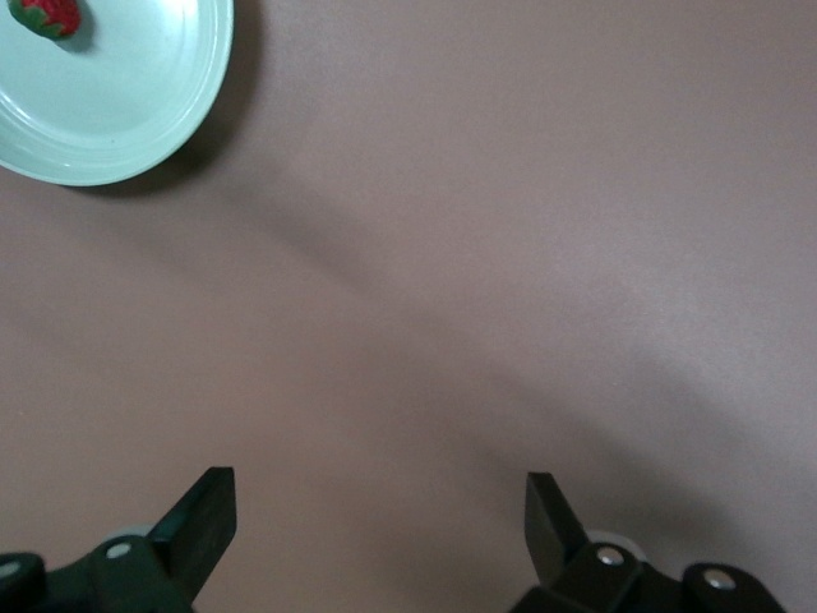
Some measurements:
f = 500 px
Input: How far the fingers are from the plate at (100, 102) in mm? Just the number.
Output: 290
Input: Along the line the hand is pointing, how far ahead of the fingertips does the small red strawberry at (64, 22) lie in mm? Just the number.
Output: 128
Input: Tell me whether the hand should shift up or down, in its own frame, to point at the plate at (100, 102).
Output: up
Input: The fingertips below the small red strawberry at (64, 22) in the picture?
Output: yes
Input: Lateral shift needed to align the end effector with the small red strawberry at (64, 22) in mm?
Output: left 183
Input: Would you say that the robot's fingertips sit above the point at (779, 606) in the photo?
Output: yes
